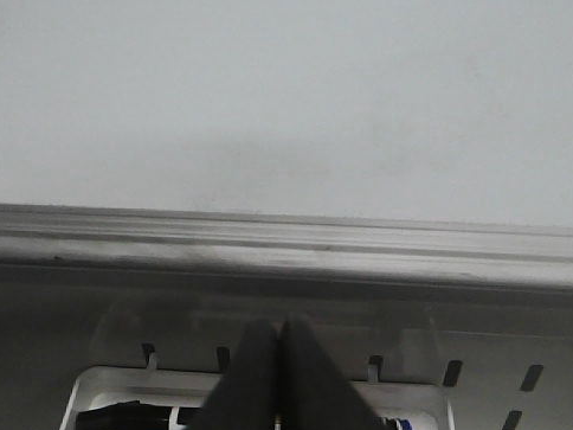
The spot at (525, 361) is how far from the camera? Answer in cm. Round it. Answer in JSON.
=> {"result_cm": 29}
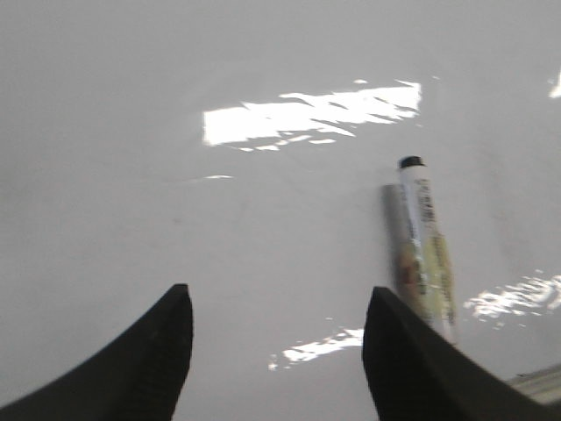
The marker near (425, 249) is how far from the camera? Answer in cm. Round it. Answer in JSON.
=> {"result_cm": 26}
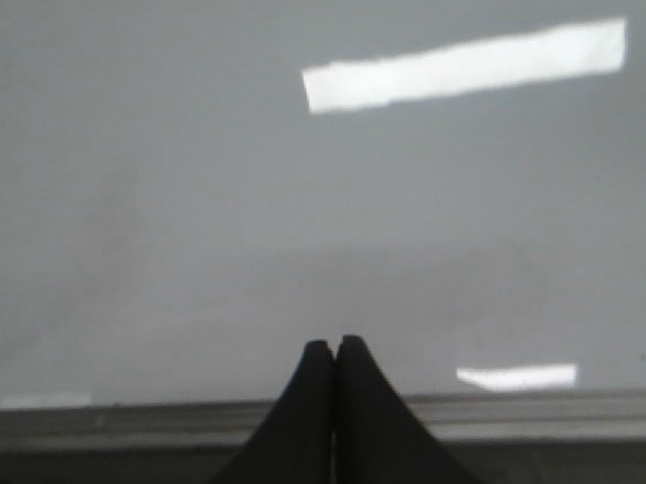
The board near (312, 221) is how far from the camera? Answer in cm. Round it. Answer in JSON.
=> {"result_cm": 24}
